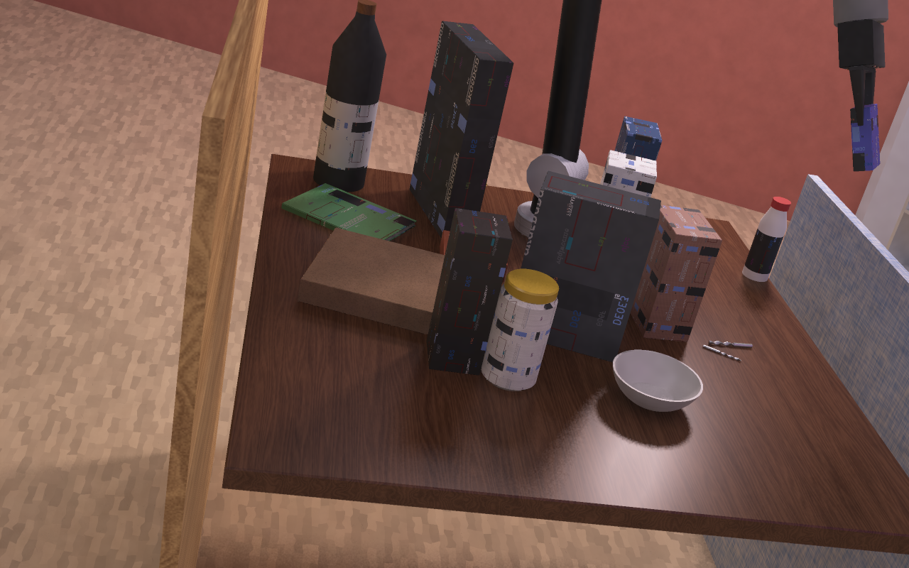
- Which of the box near 468,291 or the bottle near 351,103 is the shorter distance from the camera?
= box
- What's the distance from my viewpoint to point 530,378? [m] Digits only.
= 1.42
- How far away does point 780,125 sit from the point where this was shot? [m] Digits only.
= 3.93
- Which of these two is further from the camera: point 733,52, point 308,347?
= point 733,52
- What's the camera depth reading for point 520,104? [m] Digits only.
= 4.17
- Please verify whether the lens is less than 4.5 metres from point 520,241. (Y/N)
= Y
- What's the range from the camera to point 792,473? [m] Digits only.
= 1.38
